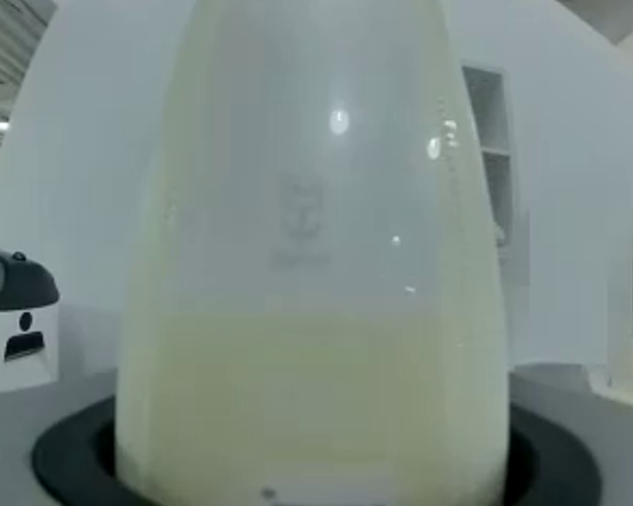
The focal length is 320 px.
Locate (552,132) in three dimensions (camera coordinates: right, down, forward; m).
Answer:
(1.003, -0.475, 1.141)

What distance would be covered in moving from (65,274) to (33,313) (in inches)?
14.46

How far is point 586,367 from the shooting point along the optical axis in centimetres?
109.0

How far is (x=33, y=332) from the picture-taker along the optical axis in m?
0.769

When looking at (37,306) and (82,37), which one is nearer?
(37,306)

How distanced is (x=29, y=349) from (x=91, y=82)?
1129 mm

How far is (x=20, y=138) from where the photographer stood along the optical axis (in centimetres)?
112.2

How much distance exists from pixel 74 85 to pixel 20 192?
0.548 meters

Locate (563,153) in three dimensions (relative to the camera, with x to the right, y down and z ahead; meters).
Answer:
(1.038, -0.380, 1.136)

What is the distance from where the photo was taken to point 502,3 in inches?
46.76

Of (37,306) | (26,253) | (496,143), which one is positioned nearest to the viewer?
(37,306)

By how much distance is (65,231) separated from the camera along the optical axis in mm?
1099

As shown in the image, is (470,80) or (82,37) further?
(82,37)

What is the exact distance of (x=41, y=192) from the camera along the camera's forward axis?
110.7 cm

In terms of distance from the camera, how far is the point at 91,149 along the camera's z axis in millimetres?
1120

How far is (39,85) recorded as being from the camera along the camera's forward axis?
1.140 m

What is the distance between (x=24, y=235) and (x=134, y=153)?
0.620 metres

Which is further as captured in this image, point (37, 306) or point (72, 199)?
point (72, 199)

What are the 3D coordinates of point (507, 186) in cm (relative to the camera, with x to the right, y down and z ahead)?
(58.0, -18.8, 89.5)

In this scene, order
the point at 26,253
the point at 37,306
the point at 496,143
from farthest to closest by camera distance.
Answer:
1. the point at 26,253
2. the point at 496,143
3. the point at 37,306

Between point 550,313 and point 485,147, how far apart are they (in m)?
0.684

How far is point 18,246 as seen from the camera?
42.91 inches

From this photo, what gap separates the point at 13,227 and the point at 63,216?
29.3 centimetres
